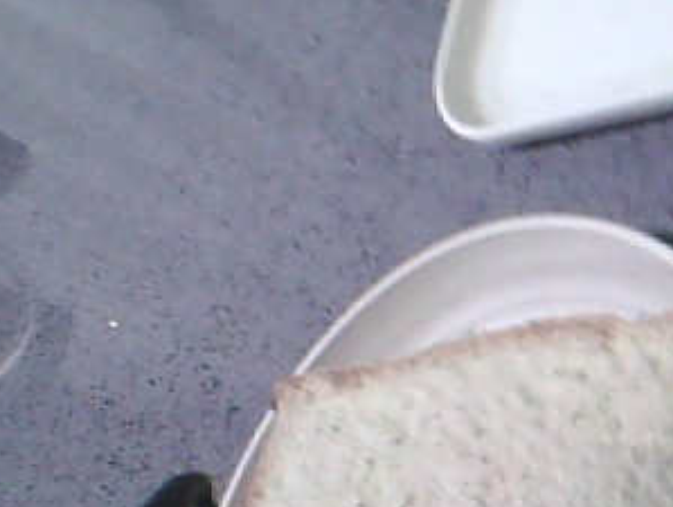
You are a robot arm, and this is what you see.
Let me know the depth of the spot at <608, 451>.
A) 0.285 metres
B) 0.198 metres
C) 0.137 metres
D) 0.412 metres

B

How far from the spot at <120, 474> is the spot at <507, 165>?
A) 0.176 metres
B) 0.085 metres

A

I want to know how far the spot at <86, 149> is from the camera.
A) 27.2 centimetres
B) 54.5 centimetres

B

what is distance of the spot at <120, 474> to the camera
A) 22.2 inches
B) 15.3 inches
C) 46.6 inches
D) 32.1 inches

B

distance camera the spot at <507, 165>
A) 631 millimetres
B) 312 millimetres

B

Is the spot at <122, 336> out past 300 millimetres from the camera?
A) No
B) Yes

B

